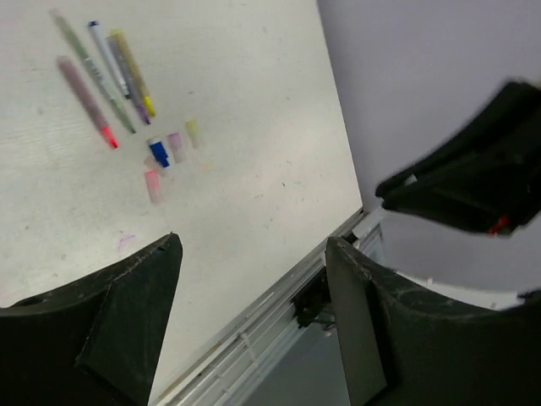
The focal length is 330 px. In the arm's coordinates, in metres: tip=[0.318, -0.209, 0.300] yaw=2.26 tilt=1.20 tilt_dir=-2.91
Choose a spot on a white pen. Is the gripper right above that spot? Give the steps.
White pen: pixel (95, 25)
Going straight down, the gripper lands at: (52, 240)
Gap right in the image ≈ 0.023 m
Gap up in the image ≈ 0.242 m
Image right, in the arm's axes = (cos(yaw), sin(yaw)) = (cos(2.26), sin(2.26)) = (-0.636, 0.772)
Image up, in the arm's axes = (-sin(yaw), cos(yaw)) = (-0.772, -0.636)
Move = gap right * image right + gap up * image up = 0.023 * (-0.636, 0.772) + 0.242 * (-0.772, -0.636) = (-0.201, -0.136) m
New position = tip + move = (0.318, -0.209) + (-0.201, -0.136) = (0.117, -0.345) m
Length of the move = sqrt((-0.201)^2 + (-0.136)^2) = 0.243 m
Lined up (within 0.02 m)? 0.243 >= 0.02, so no
